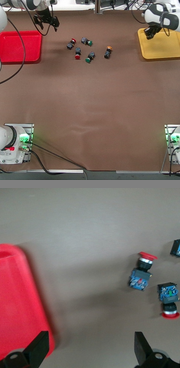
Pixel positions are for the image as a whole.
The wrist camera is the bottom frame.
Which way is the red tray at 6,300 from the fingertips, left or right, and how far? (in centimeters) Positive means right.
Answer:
-20.7
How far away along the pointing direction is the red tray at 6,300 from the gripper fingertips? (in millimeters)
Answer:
167
